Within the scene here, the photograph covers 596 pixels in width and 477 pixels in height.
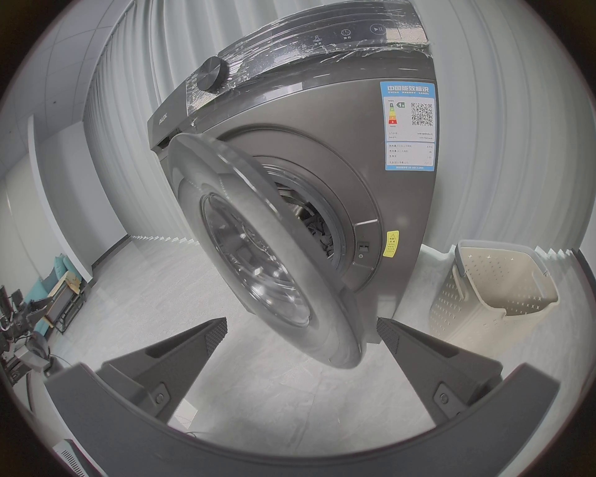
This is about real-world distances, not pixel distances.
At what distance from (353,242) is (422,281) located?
26.48 inches

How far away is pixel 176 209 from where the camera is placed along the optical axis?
1302 mm

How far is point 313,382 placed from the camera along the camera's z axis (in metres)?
0.44

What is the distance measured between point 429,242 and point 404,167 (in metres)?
0.86

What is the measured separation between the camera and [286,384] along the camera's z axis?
447 millimetres

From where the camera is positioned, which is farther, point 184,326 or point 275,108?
point 184,326

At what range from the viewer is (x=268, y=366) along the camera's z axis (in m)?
0.51

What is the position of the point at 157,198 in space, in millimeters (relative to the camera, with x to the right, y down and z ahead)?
(-1462, -413, 1323)

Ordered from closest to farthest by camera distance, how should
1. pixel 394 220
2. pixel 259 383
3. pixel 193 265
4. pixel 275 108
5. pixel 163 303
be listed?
pixel 275 108 < pixel 394 220 < pixel 259 383 < pixel 163 303 < pixel 193 265

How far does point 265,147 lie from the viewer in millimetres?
233

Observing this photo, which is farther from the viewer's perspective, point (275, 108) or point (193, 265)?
point (193, 265)

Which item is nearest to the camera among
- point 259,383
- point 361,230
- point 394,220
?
point 394,220

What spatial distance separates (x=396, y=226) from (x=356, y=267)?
12.2 centimetres

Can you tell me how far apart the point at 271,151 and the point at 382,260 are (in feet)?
0.87

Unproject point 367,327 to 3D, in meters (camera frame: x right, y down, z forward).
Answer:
(0.208, 0.270, 0.428)

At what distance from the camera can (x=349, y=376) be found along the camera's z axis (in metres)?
0.43

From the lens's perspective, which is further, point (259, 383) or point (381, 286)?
point (259, 383)

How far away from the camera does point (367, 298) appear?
34.7cm

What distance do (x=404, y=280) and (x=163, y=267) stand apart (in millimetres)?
1794

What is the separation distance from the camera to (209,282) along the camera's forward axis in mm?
980

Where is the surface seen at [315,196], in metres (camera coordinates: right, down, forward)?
(0.028, -0.067, 0.253)

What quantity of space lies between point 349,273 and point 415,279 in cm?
61.5

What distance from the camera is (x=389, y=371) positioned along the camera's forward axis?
408 mm
